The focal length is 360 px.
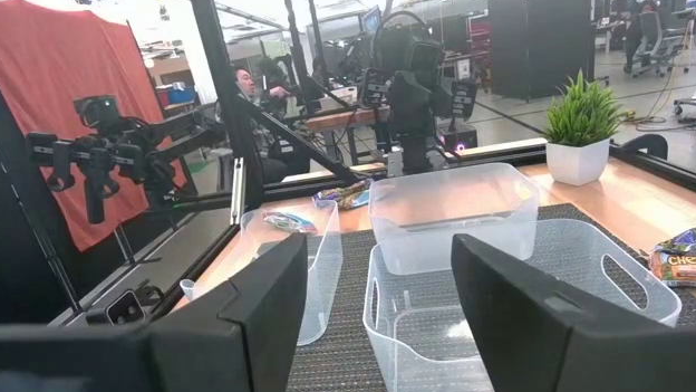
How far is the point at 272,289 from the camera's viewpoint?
0.072 metres

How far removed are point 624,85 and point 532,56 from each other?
0.954 meters

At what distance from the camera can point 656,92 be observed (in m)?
3.381

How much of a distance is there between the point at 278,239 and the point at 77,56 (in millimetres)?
2233

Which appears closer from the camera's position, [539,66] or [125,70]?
[125,70]

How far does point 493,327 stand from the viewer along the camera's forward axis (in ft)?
0.274

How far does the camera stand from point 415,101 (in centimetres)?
54.6

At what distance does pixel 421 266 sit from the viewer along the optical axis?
1.431ft

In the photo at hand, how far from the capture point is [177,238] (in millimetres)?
2888

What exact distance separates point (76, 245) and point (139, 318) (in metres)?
2.105

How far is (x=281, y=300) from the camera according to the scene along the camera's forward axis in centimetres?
7.8

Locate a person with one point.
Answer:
(249, 91)

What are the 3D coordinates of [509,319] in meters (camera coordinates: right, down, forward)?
(0.035, 0.027, 0.077)

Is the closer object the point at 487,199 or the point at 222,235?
the point at 487,199

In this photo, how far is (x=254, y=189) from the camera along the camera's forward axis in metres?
0.799

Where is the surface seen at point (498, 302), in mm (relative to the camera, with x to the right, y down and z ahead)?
(34, 24, 82)

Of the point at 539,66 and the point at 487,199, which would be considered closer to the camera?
the point at 487,199

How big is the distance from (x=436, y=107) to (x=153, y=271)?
2.418 metres
